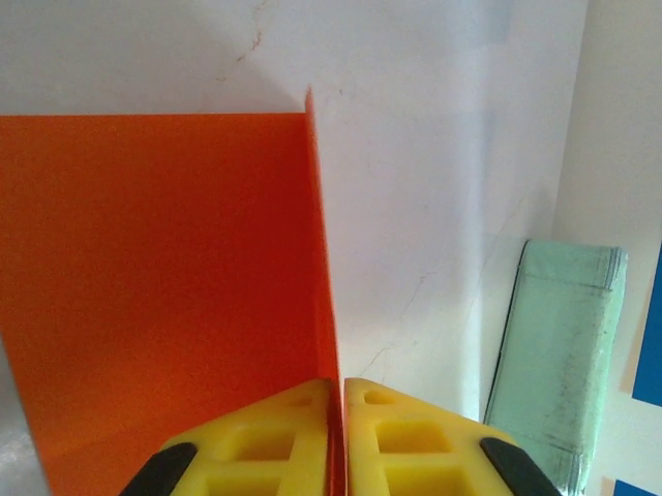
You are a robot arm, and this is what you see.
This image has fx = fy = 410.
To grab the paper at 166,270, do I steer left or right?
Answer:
Left
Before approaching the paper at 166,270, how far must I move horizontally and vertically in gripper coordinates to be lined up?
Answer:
Left by 4.5 cm, up by 2.0 cm
